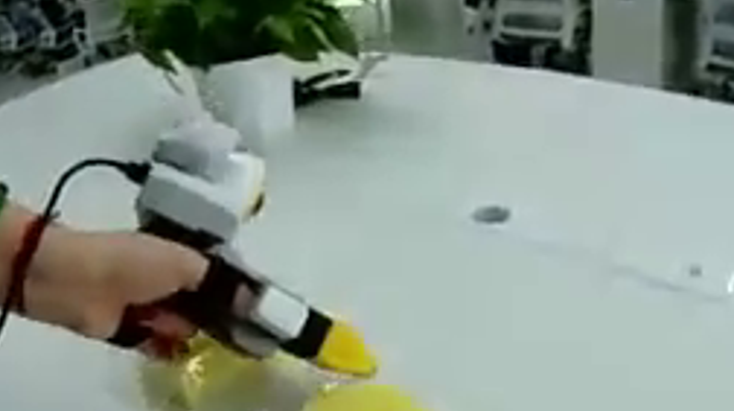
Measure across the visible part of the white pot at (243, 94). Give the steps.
Actual size ≈ 13.1 cm
Edges: (205, 103), (292, 103)
Size in the image = 292 − 205 = 87 px
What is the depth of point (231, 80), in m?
0.824
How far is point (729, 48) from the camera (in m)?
2.483
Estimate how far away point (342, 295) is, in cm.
52.1
